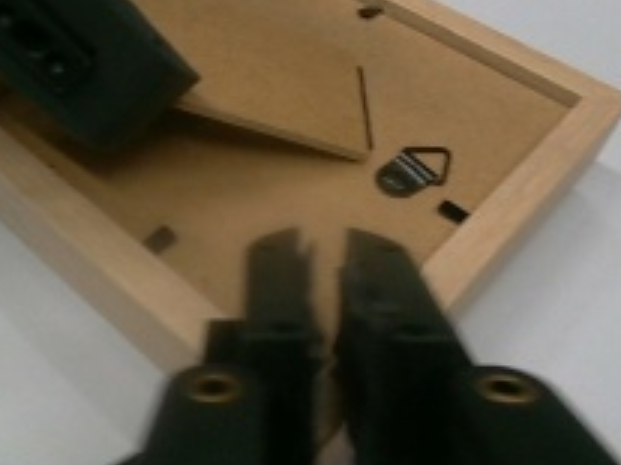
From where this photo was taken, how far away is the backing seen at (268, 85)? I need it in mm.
140 mm
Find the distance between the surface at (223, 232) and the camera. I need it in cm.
12.9 cm
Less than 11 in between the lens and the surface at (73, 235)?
yes
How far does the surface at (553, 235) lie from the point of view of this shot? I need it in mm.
173 mm
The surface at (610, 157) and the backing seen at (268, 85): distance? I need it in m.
0.110 m
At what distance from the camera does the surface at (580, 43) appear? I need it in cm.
23.1 cm
